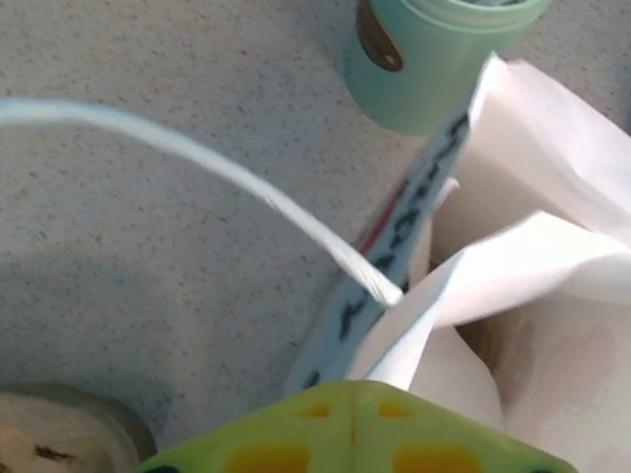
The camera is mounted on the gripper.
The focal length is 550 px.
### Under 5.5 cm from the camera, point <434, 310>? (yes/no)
No.

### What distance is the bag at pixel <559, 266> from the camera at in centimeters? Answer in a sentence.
I'd estimate 16.3 cm.

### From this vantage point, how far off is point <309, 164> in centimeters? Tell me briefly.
Around 39.6 cm.

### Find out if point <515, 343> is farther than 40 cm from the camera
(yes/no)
No.

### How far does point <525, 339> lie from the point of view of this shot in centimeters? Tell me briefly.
Maybe 30.6 cm.

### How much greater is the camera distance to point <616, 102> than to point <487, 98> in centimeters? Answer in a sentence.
Point <616, 102> is 29.1 cm farther back.

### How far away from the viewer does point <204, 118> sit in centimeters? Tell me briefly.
Estimated at 39.9 cm.

